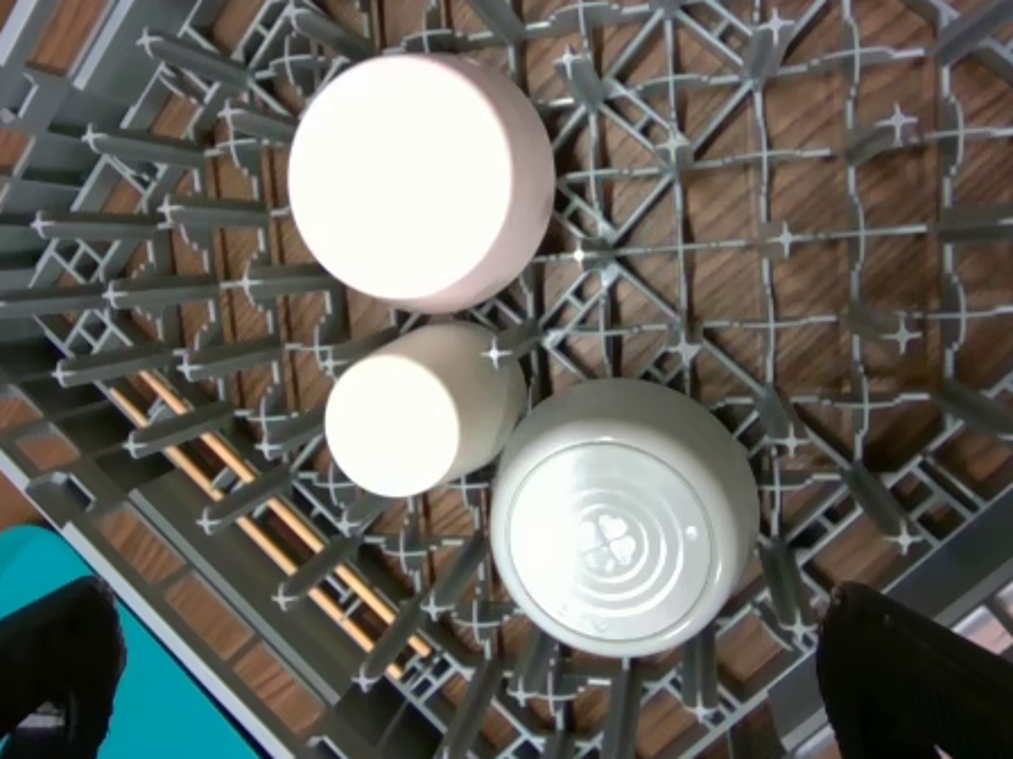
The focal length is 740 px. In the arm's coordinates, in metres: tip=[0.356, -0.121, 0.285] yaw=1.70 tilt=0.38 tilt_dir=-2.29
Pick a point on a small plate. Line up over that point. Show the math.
Small plate: pixel (421, 181)
Where the gripper would land: (617, 342)
Offset right in the image ~ -0.074 m
Offset up in the image ~ 0.074 m
Image right, in the arm's axes = (cos(yaw), sin(yaw)) = (cos(1.70), sin(1.70)) = (-0.129, 0.992)
Image up, in the arm's axes = (-sin(yaw), cos(yaw)) = (-0.992, -0.129)
Move = offset right * image right + offset up * image up = -0.074 * (-0.129, 0.992) + 0.074 * (-0.992, -0.129) = (-0.064, -0.083) m
New position = tip + move = (0.356, -0.121) + (-0.064, -0.083) = (0.292, -0.204) m
Distance to move = sqrt((-0.064)**2 + (-0.083)**2) = 0.105 m
Lined up before the move (within 0.02 m)? 0.105 >= 0.02, so no
